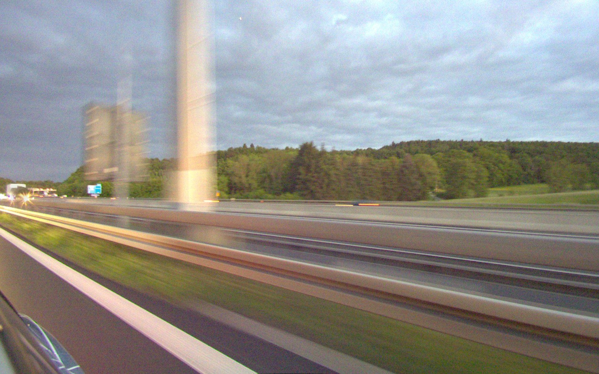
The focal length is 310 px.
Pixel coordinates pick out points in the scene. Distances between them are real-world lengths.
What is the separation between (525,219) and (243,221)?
13.8 meters

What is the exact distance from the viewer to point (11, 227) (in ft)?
47.1

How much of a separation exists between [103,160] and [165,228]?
3.06 metres

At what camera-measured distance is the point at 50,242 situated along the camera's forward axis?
367 inches

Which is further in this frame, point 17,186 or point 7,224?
point 17,186

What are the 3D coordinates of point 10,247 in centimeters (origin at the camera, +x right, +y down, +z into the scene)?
(-784, 165, 857)

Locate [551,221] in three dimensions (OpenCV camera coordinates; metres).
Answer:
(11.58, 1.55, 14.07)

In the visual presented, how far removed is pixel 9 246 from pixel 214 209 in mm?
22594

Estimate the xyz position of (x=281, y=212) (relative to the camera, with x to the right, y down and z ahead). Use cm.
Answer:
(-109, 210, 2513)

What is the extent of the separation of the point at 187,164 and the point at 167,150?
30.2 inches

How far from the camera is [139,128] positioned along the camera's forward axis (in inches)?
443

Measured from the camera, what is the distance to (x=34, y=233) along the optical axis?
11.8 m

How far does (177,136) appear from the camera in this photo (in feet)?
25.3

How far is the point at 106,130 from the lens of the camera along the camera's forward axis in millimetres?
10398

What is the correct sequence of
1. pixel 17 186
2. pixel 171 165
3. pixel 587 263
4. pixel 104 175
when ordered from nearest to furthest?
pixel 587 263 < pixel 171 165 < pixel 104 175 < pixel 17 186

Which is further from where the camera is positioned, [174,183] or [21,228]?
[21,228]

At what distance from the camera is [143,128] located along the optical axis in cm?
1135

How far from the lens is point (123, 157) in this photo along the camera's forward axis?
34.6ft

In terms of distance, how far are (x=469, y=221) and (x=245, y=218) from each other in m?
13.0

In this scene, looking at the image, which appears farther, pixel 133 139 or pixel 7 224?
pixel 7 224

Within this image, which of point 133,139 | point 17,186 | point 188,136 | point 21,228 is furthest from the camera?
point 17,186

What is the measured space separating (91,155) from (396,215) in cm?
1568

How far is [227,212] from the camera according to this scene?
29.7 m
